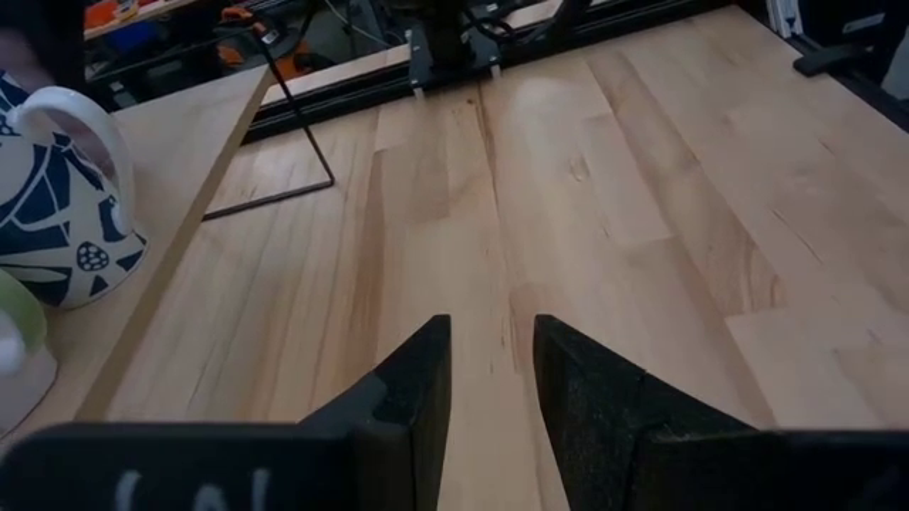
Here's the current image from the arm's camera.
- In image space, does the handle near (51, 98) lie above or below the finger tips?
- Above.
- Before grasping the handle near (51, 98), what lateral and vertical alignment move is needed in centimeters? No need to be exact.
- Left 20 cm; up 5 cm.
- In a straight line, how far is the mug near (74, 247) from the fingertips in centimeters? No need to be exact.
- 25 cm.
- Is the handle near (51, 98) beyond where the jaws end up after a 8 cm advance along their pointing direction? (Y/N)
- Y.
